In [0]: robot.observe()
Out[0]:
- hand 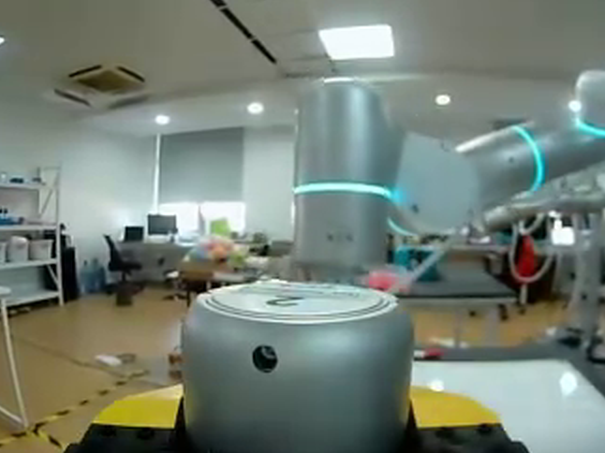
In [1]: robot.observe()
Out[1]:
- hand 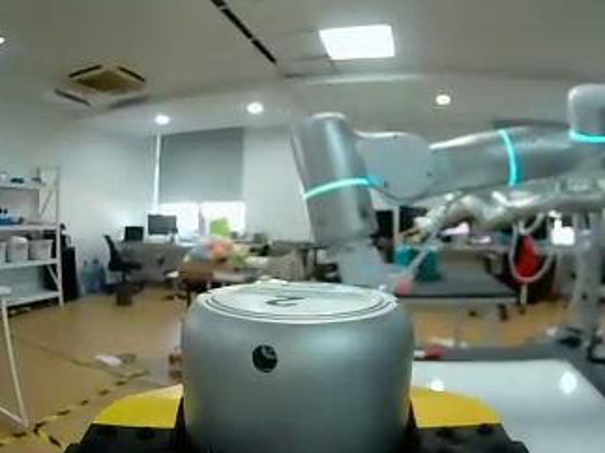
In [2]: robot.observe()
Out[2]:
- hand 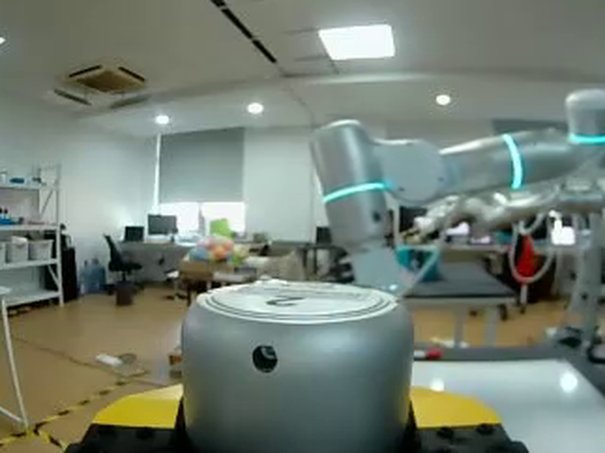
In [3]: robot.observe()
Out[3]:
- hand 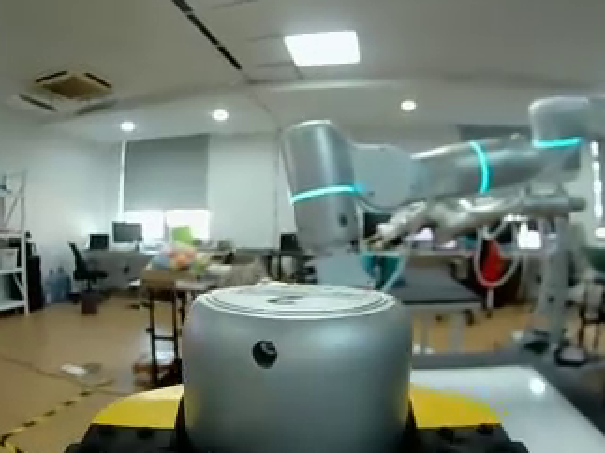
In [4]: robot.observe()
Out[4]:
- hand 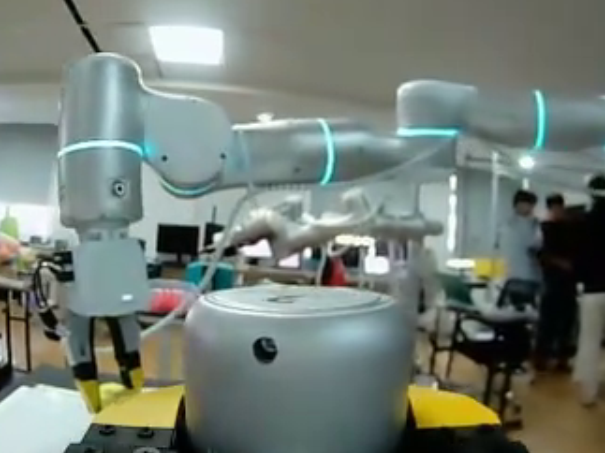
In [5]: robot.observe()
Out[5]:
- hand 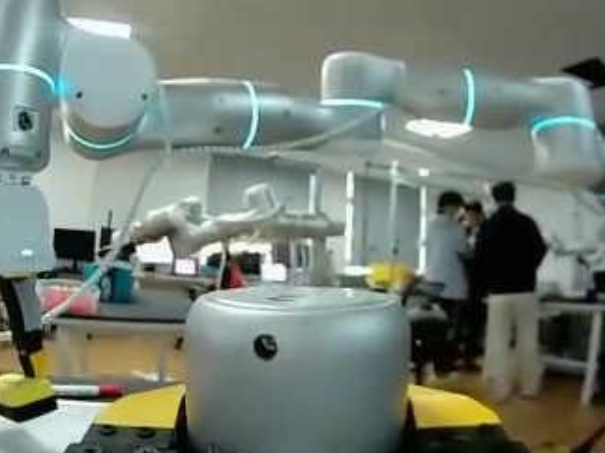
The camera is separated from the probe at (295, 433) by 0.07m.
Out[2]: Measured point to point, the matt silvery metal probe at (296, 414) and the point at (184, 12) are 3.13m apart.
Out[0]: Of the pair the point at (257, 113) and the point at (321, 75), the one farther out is the point at (257, 113).
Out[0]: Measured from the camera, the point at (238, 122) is 5.45m away.
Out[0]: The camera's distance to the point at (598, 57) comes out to 2.78m.
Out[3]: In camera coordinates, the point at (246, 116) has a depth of 4.96m.
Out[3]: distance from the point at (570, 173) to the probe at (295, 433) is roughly 0.81m
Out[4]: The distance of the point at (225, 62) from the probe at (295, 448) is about 3.71m.
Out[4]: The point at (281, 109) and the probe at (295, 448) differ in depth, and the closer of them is the probe at (295, 448).
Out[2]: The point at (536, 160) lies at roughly 0.63m from the camera.
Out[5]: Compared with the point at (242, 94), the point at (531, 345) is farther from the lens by 2.05m.
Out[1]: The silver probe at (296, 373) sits 0.07m from the camera.
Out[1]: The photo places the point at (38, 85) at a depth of 3.56m.
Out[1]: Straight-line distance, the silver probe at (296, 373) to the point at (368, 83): 4.29m.
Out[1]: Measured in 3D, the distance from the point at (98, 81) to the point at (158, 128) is 1.78m.
